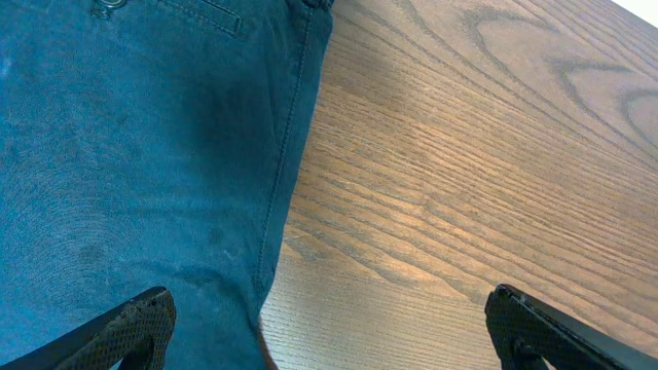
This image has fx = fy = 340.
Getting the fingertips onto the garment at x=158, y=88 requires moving 98 millimetres left, 38 millimetres up and 123 millimetres forward.
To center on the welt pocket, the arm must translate left.
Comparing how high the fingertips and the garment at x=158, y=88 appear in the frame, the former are lower.
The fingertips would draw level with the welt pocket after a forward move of 158 millimetres.
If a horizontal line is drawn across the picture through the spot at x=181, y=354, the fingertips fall above it.
